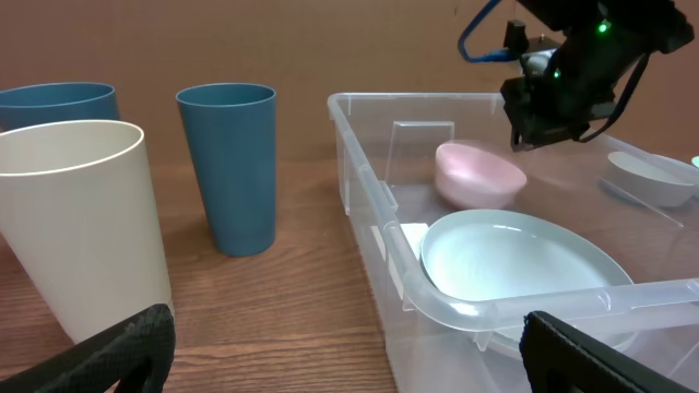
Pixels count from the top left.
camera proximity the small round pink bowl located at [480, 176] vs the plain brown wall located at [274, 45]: small round pink bowl
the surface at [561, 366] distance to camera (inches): 3.1
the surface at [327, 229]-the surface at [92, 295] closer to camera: surface at [92, 295]
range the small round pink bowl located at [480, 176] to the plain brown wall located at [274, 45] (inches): 13.6
